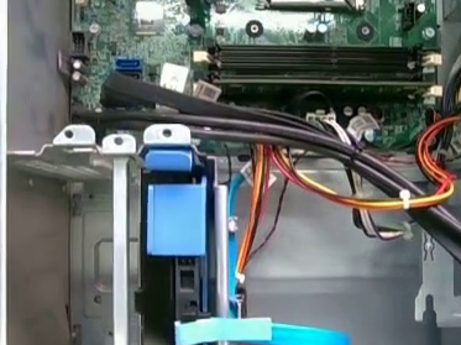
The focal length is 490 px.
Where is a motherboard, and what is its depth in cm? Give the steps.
Location: (298, 10)
Opposite edges: (73, 26), (436, 26)
Apparent span = 436 - 73 = 363 px
True span ≈ 24.4 cm
Distance = focal length · true span / apparent span = 490 · 24.4 / 363 = 32.9 cm
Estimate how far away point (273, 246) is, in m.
0.339
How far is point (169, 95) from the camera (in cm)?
25.2
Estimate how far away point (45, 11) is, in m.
0.273
